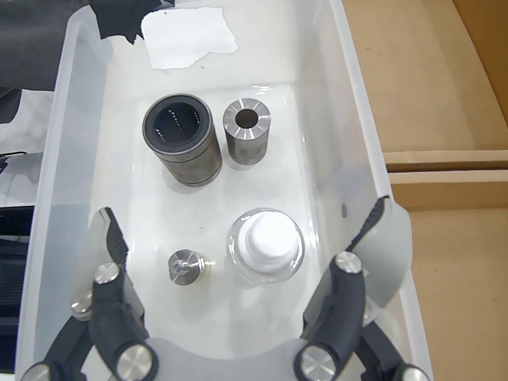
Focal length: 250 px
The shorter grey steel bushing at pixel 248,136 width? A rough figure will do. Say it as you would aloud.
three centimetres
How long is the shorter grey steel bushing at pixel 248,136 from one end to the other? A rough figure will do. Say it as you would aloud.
six centimetres
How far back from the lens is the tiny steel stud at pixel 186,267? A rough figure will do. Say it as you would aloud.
seventeen centimetres
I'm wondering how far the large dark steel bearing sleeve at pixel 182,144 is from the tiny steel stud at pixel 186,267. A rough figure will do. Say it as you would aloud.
nine centimetres
